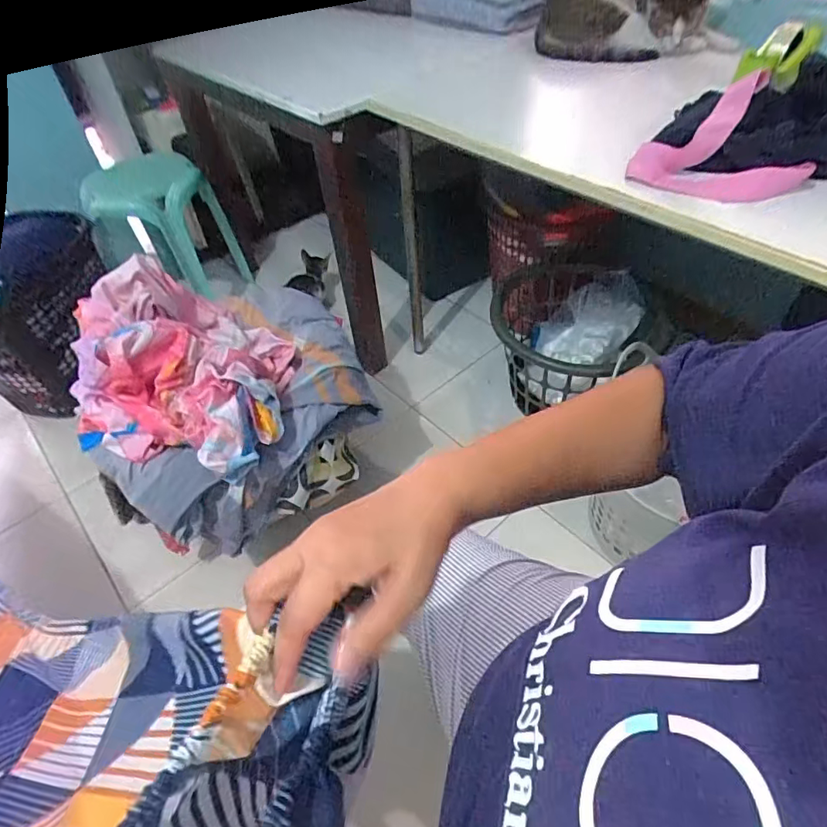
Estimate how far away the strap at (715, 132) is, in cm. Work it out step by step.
Edge pixels: (625, 175), (815, 166)
True size ≈ 26.3 cm
Size in the image = √((815 − 625)² + (175 − 166)²) = 190 px
Focal length ≈ 520 px
Depth = focal length × true size / size in the image = 520 × 26.3 / 190 = 72.0 cm
